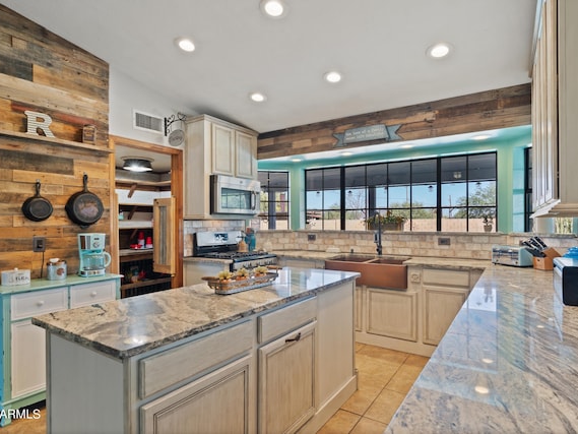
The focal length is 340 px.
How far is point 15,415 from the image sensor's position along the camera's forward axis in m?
2.42

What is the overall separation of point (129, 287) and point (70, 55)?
2.76 meters

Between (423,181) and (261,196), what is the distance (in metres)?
2.20

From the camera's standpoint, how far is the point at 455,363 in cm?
107

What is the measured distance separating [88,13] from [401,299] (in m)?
3.70

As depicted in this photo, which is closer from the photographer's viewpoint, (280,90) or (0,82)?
(0,82)

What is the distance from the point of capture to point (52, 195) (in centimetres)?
303

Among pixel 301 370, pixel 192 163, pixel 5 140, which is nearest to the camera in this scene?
pixel 301 370

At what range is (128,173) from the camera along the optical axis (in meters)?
5.90

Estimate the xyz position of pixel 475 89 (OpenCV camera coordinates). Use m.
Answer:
(1.72, -1.17, 3.15)

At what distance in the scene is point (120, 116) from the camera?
353 centimetres

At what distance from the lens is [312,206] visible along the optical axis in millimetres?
4926

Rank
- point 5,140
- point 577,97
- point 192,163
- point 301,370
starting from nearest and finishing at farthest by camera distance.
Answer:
point 577,97 → point 301,370 → point 5,140 → point 192,163

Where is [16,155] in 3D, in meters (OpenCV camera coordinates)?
(-2.20, -0.50, 2.81)

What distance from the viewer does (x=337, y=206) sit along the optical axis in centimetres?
474

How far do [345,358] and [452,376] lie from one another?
162 cm

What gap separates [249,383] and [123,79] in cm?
329

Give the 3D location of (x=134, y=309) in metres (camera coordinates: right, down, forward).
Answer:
(-0.73, 0.44, 1.63)

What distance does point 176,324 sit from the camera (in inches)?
54.3

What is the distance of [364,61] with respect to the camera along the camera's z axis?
9.62 ft

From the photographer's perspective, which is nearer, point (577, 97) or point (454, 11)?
point (577, 97)

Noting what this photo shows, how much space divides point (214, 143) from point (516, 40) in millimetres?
2994

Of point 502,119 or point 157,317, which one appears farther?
point 502,119
